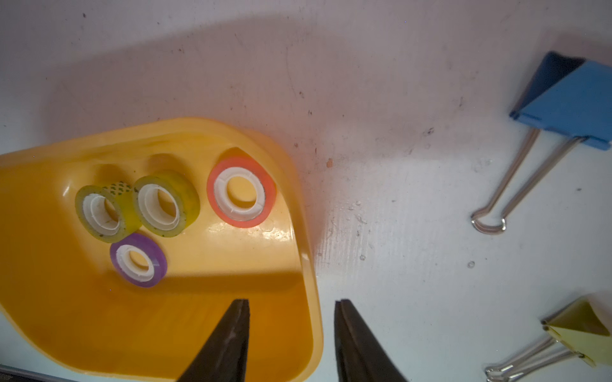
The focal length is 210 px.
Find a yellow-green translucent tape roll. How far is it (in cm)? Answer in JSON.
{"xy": [166, 180], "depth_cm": 15.9}
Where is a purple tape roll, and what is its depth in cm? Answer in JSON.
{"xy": [143, 277], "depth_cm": 20.8}
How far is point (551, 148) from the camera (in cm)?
12.8
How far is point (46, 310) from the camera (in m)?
0.183
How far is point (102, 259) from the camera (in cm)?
21.7
